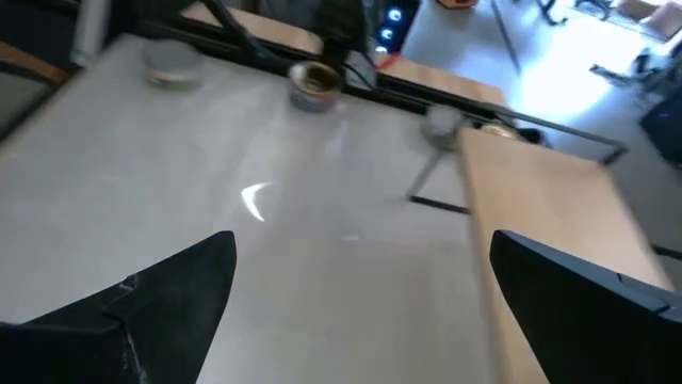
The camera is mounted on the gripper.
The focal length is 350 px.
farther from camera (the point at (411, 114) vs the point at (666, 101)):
the point at (666, 101)
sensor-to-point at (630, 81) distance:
314.0 cm
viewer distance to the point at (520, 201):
35.5 cm
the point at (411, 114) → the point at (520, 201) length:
33.7 cm
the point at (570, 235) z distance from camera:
34.0 cm
